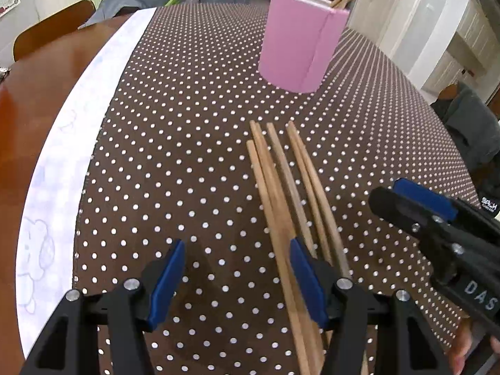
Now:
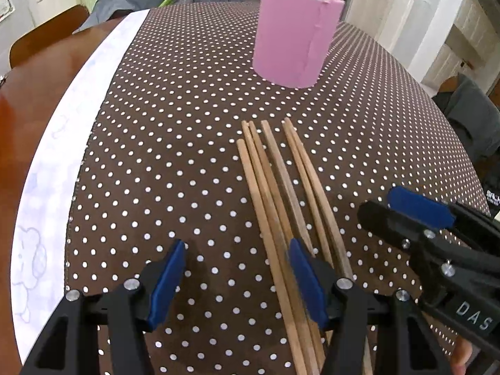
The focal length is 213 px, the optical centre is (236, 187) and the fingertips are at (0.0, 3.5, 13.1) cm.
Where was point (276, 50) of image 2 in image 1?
[282, 56]
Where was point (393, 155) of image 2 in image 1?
[390, 160]
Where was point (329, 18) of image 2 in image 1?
[334, 27]
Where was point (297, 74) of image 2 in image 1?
[301, 80]
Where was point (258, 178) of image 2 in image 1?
[266, 176]
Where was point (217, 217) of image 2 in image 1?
[224, 212]
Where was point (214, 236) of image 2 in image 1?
[221, 230]
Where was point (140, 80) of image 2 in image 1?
[149, 79]
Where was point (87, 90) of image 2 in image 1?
[94, 87]
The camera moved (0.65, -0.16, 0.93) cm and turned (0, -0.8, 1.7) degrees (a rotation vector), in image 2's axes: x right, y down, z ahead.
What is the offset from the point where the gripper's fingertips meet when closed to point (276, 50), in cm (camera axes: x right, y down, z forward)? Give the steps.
Match in image 1: (282, 56)
Lens distortion: too large to triangulate
Estimated depth ~ 16.9 cm
Right of the camera ~ 3.8 cm
Down from the camera ~ -12.9 cm
Offset = (right, down, depth) - fingertips = (3.8, -12.9, 16.9) - (0.0, 3.5, 13.1) = (3.8, -16.4, 3.8) cm
Between the fingers? no
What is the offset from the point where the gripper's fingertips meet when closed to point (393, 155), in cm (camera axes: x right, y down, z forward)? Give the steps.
Match in image 1: (390, 160)
Lens distortion: too large to triangulate
Estimated depth ~ 16.8 cm
Right of the camera ~ 15.6 cm
Down from the camera ~ -3.1 cm
Offset = (right, down, depth) - fingertips = (15.6, -3.1, 16.8) - (0.0, 3.5, 13.1) = (15.6, -6.6, 3.7) cm
Between the fingers? no
